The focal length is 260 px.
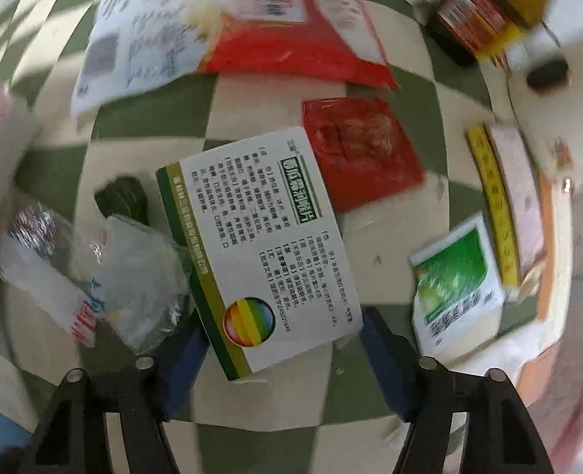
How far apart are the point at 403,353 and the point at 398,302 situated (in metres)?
0.061

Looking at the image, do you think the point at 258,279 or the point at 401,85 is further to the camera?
the point at 401,85

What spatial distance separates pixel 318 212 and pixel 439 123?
120 millimetres

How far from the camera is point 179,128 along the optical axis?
12.5 centimetres

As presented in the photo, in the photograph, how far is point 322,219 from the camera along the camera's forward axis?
0.107m

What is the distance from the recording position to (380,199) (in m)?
0.136

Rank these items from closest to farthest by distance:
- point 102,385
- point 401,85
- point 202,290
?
point 102,385
point 202,290
point 401,85

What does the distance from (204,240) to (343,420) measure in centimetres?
13.4

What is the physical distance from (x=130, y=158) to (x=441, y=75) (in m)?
0.223

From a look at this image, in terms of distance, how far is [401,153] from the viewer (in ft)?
0.455

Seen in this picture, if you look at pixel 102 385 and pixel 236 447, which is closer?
pixel 102 385

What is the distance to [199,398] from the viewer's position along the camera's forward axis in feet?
0.387

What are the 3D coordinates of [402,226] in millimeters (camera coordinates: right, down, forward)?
(62, -6, 138)

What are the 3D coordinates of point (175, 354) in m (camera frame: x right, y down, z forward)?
(-0.039, 0.040, 0.077)

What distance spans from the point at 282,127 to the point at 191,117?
1.99 inches

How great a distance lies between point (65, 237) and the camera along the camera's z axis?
0.114m

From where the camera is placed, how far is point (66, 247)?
0.114 m

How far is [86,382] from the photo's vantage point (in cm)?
5.5

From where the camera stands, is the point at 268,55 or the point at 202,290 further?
the point at 268,55

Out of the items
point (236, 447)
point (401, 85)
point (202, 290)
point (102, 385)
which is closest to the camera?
point (102, 385)

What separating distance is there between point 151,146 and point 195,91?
40 mm

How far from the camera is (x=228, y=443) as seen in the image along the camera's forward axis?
0.396ft

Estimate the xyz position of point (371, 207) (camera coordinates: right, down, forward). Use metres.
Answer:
(0.043, -0.016, 0.136)
